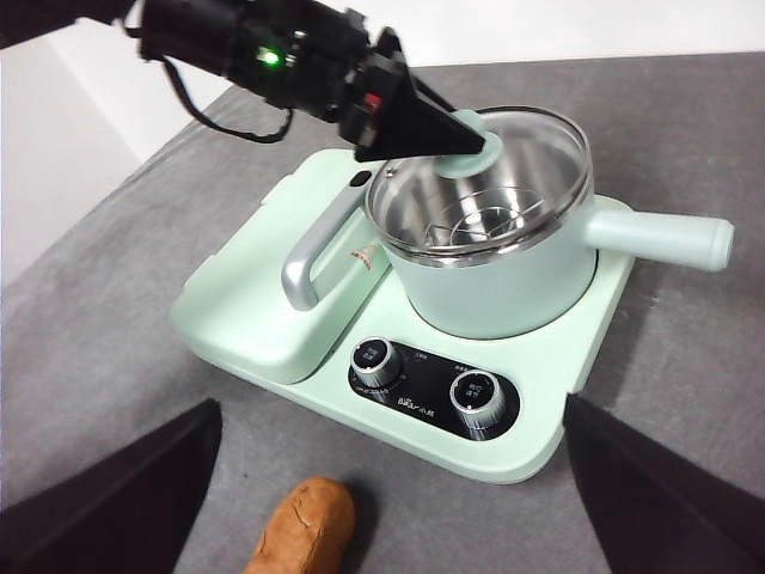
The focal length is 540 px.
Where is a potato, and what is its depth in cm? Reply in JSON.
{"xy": [308, 529], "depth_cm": 35.1}
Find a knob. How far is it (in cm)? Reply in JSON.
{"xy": [476, 395], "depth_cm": 34.6}
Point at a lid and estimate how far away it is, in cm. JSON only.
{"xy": [421, 227], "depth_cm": 39.7}
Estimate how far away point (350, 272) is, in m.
0.45
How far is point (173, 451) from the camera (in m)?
0.10
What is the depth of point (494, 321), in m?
0.37
